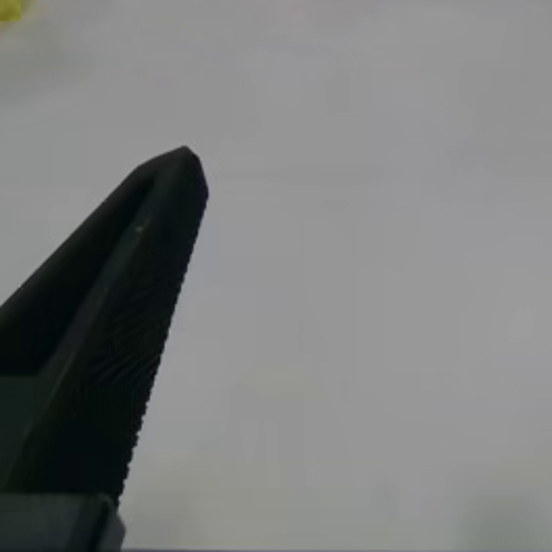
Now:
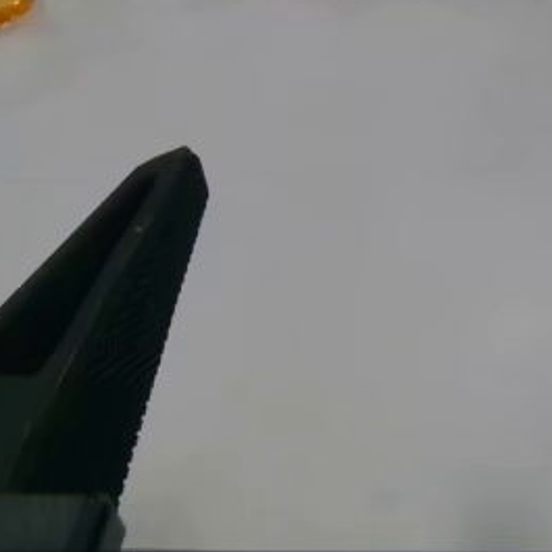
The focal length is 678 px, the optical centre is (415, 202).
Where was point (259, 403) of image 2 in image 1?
[255, 403]
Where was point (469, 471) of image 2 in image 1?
[467, 473]
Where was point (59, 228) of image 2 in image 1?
[55, 227]
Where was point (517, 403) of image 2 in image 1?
[515, 403]
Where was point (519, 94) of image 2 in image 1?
[518, 93]
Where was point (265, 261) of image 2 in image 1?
[262, 261]
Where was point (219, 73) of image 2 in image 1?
[217, 72]
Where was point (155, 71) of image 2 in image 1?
[152, 70]
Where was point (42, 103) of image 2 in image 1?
[39, 102]
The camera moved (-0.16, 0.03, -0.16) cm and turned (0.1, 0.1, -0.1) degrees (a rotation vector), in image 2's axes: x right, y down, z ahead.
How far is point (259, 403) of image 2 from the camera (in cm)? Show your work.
In image 1: (255, 403)
Lens distortion: small
Without the rotation = (255, 403) rotated by (-0.1, -0.1, 0.1) degrees = (253, 404)
Parallax in x = 253 - 259 = -6 px, too small to triangulate
Depth ≈ 24.8 cm
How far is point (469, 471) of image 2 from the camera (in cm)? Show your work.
In image 1: (467, 473)
Lens distortion: small
Without the rotation = (467, 473) rotated by (-0.1, -0.1, 0.1) degrees = (465, 474)
Parallax in x = 465 - 469 = -4 px, too small to triangulate
Depth ≈ 23.2 cm
